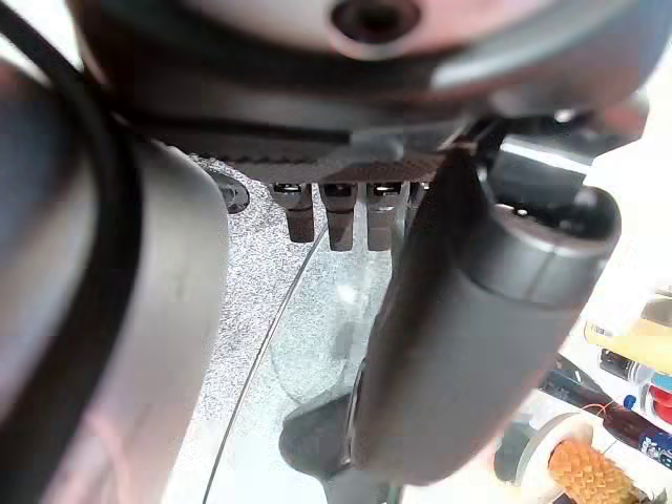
Prompt: Is pixel (x=340, y=322) in front of pixel (x=384, y=440), as seen from the camera?
1) No
2) Yes
Response: 1)

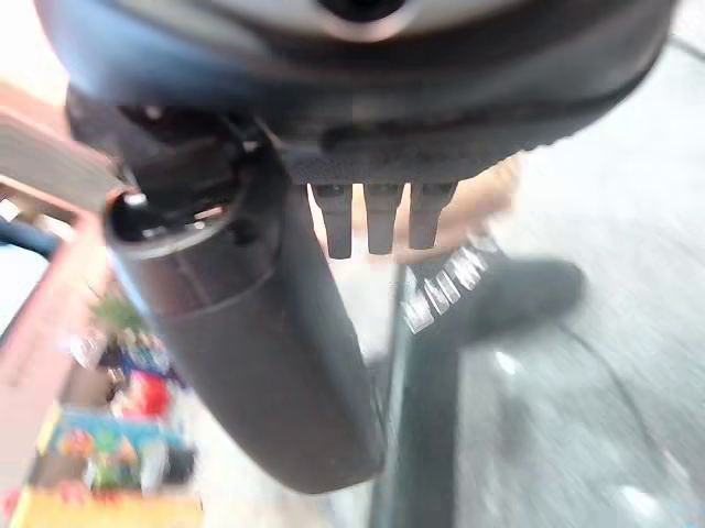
Prompt: Is pixel (x=315, y=490) in front of pixel (x=445, y=75), as seen from the camera?
1) No
2) Yes
Response: 1)

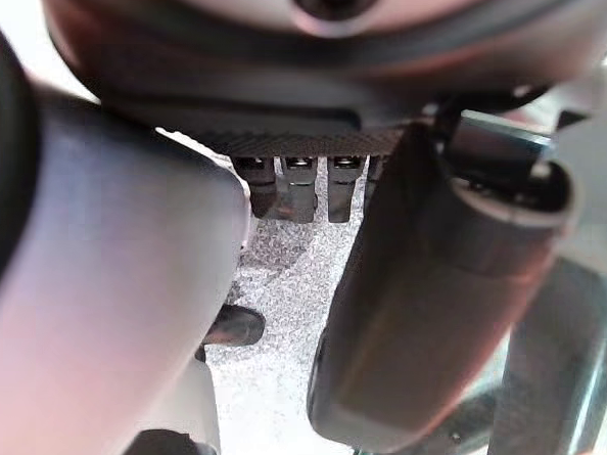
Prompt: Is pixel (x=151, y=393) in front of pixel (x=281, y=416), as seen from the camera?
1) No
2) Yes
Response: 2)

